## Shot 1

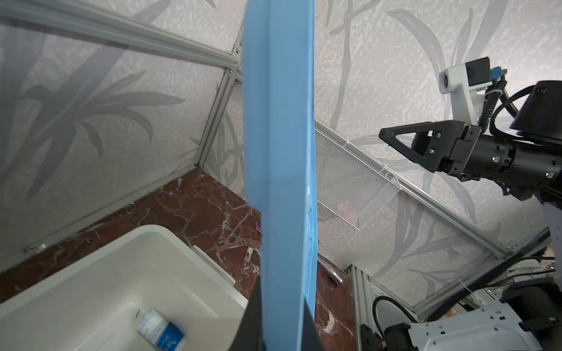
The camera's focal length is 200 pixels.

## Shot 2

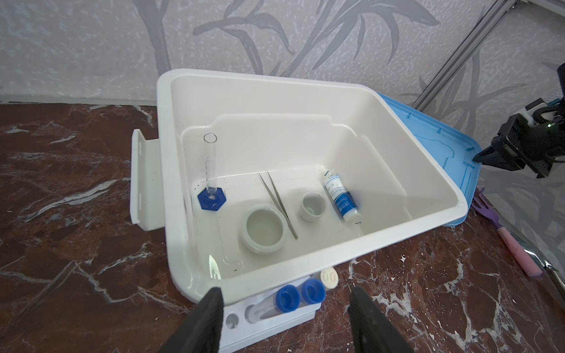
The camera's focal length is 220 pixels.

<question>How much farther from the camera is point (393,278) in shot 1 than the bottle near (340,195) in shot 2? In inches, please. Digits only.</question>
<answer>14.4</answer>
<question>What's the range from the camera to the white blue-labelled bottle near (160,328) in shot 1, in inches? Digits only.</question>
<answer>13.5</answer>
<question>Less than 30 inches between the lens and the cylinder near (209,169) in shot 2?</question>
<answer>Yes.</answer>
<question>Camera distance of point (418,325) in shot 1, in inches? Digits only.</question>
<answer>18.0</answer>
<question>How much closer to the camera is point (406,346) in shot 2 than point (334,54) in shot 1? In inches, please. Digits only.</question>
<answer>20.2</answer>
